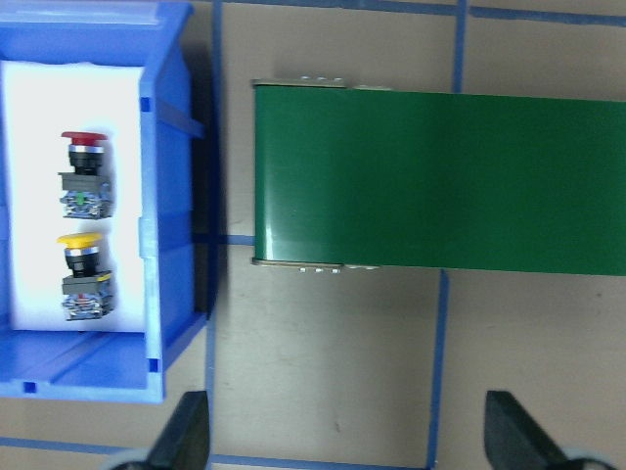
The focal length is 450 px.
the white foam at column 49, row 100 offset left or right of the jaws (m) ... 0.27 to the left
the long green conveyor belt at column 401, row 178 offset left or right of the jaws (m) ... 0.06 to the right
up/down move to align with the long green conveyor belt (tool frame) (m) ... 0.08 up
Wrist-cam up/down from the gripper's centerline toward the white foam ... up
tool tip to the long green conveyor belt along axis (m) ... 0.25
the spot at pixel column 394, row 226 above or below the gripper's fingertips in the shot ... above
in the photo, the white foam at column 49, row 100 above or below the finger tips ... above
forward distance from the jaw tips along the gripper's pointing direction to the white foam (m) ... 0.28
